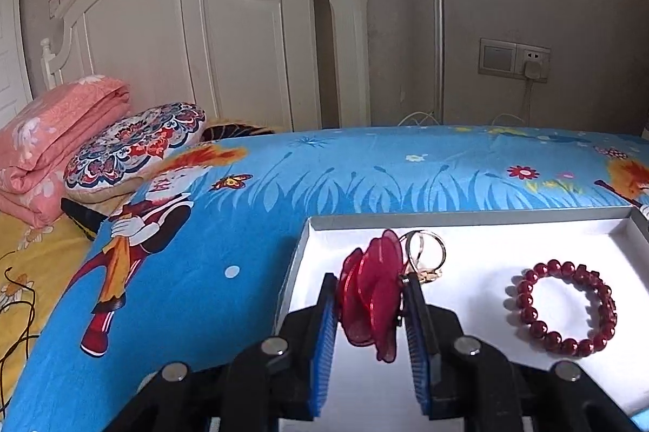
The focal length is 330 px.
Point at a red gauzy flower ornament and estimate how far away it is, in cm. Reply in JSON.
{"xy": [368, 294], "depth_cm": 10.0}
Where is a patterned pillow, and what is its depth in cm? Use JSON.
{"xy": [109, 164], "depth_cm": 49.6}
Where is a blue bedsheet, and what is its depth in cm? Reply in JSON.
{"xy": [187, 284], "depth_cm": 23.1}
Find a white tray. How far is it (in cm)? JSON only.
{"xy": [371, 420], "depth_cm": 14.7}
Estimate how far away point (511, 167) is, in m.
0.369
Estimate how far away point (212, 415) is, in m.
0.059
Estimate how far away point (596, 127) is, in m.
0.718
